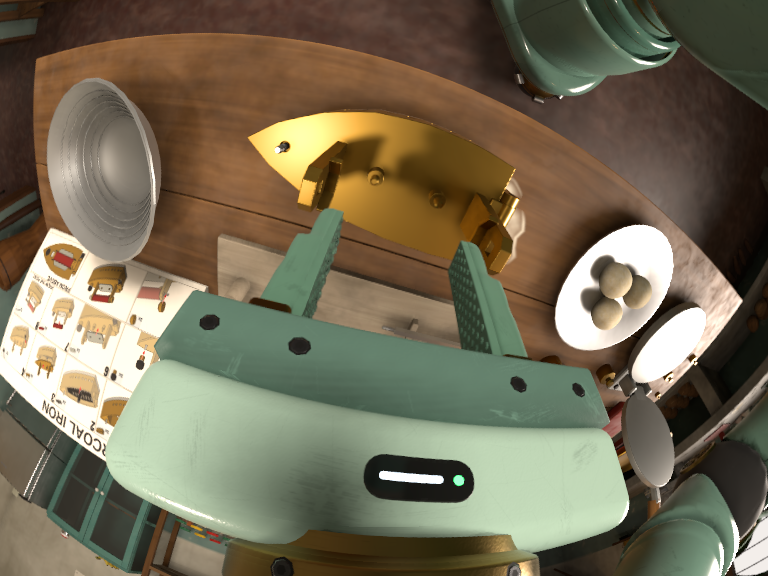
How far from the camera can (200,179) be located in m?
0.302

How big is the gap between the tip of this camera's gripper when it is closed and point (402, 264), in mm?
208

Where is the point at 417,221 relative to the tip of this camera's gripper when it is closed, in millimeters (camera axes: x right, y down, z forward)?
(20, -31, 90)

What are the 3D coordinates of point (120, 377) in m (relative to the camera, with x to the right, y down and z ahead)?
(-0.370, 0.126, 0.302)

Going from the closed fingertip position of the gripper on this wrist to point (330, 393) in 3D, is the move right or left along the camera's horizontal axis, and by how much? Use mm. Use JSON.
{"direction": "left", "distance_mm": 17}

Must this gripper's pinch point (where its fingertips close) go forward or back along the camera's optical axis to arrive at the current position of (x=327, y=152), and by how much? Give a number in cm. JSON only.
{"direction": "forward", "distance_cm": 2.2}

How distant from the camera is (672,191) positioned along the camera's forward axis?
92.9 cm

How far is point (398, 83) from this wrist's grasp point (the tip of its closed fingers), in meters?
0.194

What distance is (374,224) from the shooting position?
0.244 m

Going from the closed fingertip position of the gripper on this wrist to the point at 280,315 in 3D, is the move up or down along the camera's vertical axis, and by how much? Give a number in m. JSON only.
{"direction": "down", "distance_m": 0.029}

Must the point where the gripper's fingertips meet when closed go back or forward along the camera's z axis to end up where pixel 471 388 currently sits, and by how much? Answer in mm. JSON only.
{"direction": "back", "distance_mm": 90}

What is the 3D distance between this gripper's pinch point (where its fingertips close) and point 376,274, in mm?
218

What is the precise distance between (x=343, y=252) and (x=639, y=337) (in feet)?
1.752

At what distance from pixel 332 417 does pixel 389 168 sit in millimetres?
202

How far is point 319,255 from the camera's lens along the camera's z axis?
10.9cm

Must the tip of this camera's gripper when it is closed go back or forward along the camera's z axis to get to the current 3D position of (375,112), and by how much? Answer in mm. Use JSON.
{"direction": "forward", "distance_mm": 42}

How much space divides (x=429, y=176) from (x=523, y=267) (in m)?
0.200

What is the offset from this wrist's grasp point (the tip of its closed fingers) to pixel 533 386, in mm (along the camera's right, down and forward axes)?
(29, 47, -86)

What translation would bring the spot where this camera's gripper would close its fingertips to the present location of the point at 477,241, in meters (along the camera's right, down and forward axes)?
(0.053, -0.007, 0.039)

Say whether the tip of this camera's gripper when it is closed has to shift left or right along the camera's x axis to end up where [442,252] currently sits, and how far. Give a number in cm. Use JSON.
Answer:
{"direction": "right", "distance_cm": 4.3}
